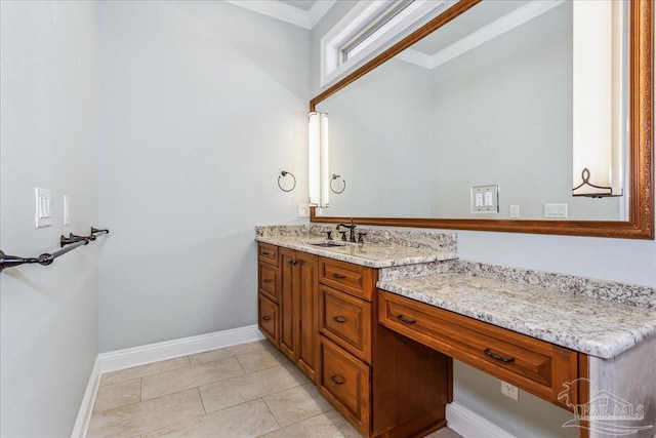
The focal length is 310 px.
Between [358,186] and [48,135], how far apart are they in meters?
1.97

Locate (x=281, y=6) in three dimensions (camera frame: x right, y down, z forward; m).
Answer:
(-0.44, -1.99, 2.95)

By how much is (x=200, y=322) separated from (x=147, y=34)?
2339mm

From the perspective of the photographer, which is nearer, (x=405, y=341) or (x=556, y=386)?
(x=556, y=386)

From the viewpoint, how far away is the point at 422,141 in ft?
6.52

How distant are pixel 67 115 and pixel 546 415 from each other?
2.41 m

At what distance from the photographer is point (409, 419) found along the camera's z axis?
1596 mm

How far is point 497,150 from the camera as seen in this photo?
1561mm

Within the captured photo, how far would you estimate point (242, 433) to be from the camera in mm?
1656

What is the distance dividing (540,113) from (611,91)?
1.03 feet

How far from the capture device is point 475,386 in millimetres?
1618

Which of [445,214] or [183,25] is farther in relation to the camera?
[183,25]

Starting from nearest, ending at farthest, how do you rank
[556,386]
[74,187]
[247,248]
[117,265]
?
[556,386] < [74,187] < [117,265] < [247,248]

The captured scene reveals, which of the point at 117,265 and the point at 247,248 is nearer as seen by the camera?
the point at 117,265

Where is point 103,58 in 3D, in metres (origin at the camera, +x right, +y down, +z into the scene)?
(-1.64, -1.16, 2.29)

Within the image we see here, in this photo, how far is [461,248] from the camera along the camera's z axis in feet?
5.50

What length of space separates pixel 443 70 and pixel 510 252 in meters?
1.10

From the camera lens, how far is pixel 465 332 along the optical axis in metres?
1.10

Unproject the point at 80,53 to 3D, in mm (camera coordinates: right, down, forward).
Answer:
(-1319, -880, 1678)

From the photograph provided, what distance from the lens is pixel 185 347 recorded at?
258 centimetres

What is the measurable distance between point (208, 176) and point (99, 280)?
3.60 ft

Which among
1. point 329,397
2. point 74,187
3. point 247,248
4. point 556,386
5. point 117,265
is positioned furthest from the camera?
point 247,248

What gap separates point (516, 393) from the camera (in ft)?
4.65
